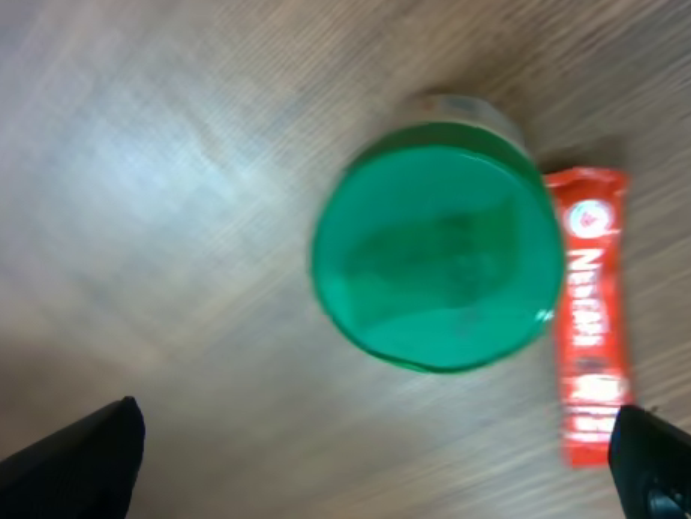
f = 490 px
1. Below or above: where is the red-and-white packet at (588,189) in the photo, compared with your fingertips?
above
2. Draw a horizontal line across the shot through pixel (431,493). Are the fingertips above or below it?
above
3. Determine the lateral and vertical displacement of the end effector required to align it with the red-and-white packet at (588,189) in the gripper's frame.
right 0.080 meters / up 0.014 meters
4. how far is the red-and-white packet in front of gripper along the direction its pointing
0.107 meters
